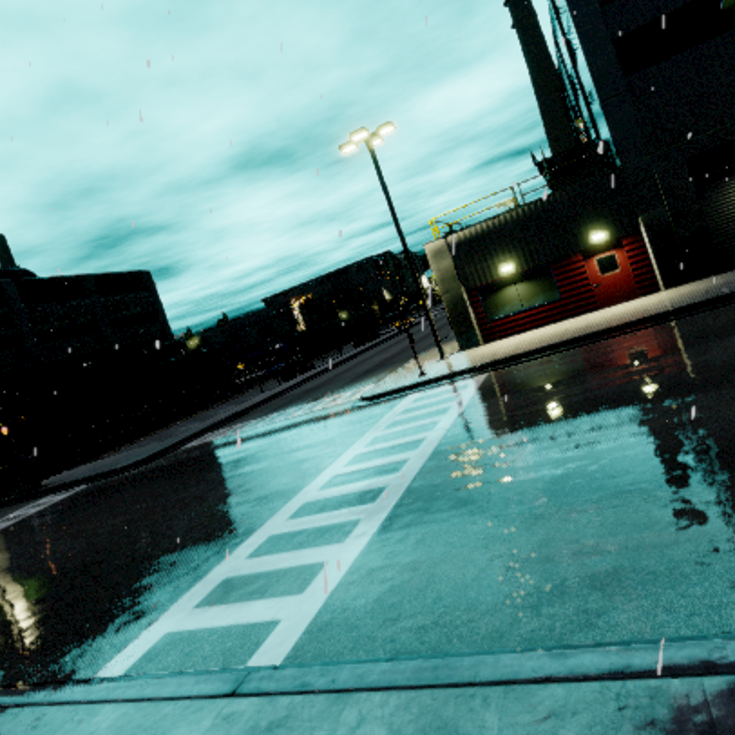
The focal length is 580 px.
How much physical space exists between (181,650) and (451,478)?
196 inches

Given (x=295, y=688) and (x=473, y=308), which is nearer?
(x=295, y=688)

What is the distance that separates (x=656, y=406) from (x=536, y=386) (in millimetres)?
4721

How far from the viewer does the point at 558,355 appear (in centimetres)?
1806

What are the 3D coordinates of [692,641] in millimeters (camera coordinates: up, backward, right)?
(-1843, -4114, 2179)

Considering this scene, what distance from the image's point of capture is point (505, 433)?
11636 mm

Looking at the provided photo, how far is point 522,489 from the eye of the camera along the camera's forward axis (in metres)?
8.53

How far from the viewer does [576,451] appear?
9325mm

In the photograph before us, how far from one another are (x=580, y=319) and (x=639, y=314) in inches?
145

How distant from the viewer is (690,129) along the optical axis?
21096 mm

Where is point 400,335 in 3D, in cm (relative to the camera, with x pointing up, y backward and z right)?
(332, -6003, 334)

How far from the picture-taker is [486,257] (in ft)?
80.0

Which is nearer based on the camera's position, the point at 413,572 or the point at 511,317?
the point at 413,572

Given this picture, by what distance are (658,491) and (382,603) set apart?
11.5ft

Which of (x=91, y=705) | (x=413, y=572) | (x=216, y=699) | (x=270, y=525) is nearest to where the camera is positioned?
(x=216, y=699)

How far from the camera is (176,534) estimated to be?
12.5m

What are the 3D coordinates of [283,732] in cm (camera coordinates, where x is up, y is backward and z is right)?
(-282, -458, -66)

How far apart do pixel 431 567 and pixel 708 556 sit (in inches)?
114

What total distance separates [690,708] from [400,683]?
2.00 m

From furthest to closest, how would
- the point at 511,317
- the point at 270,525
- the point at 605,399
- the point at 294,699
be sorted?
the point at 511,317 → the point at 605,399 → the point at 270,525 → the point at 294,699

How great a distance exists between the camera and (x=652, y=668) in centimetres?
399

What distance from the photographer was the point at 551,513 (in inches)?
294

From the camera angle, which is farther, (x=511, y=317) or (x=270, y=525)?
(x=511, y=317)
